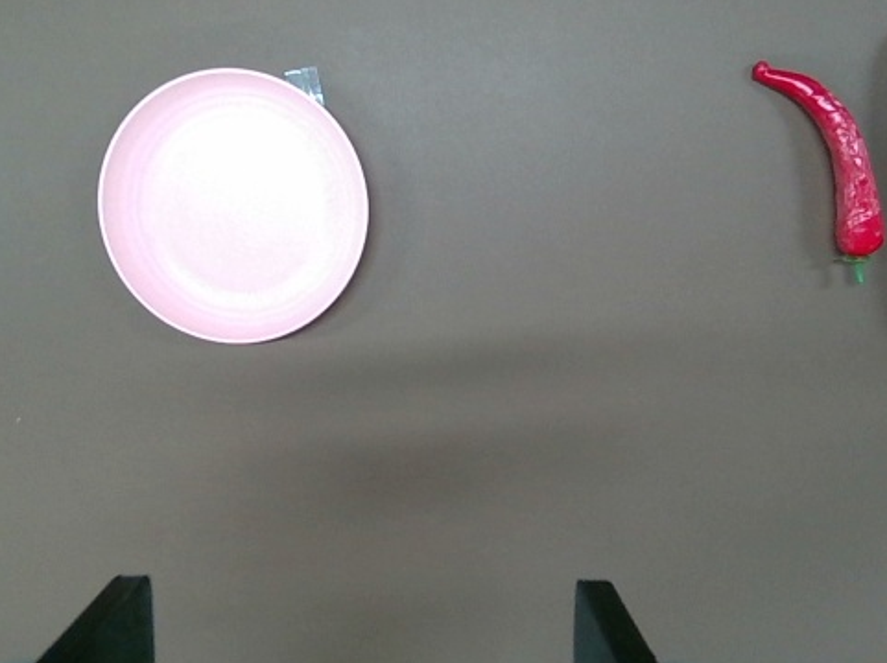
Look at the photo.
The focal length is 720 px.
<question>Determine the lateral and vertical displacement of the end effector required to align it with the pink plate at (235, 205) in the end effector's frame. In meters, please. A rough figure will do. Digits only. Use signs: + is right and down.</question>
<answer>-0.12, -0.12</answer>
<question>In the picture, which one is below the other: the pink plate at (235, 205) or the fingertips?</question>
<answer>the fingertips</answer>
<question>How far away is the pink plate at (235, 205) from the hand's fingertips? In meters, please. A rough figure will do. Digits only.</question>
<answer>0.42</answer>
